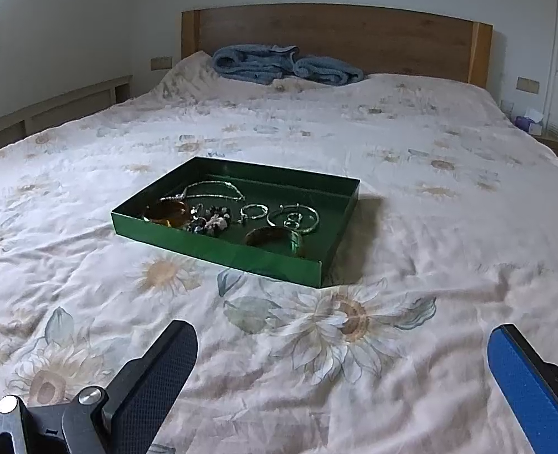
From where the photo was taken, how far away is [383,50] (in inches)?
65.22

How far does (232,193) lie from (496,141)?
2.732ft

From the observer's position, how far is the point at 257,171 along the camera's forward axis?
22.30 inches

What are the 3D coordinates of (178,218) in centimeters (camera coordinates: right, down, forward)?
(-14.1, -1.2, 46.7)

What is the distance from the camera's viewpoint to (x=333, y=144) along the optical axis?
0.764 metres

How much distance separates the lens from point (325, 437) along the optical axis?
8.17 inches

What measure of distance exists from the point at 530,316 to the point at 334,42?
1816 millimetres

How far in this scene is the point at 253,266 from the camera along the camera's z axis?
1.206 ft

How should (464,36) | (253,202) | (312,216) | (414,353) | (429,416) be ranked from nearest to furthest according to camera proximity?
(429,416) < (414,353) < (312,216) < (253,202) < (464,36)

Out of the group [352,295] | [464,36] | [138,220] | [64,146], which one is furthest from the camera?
[464,36]

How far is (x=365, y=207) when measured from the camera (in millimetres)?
489

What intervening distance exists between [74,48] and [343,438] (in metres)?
2.138

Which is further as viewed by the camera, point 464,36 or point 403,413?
point 464,36

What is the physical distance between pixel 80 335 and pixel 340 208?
0.382m

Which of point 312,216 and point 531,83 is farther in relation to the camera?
point 531,83

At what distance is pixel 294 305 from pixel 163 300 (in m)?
0.134

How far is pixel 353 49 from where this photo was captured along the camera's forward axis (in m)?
1.692

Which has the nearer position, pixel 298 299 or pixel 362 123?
pixel 298 299

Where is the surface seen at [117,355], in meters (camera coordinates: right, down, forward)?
(-0.148, 0.112, 0.267)

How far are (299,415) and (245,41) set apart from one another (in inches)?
78.96

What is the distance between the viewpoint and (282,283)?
1.156 ft

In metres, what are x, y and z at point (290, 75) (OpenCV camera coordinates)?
(0.037, -0.734, 1.560)

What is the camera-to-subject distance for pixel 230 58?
1552 mm
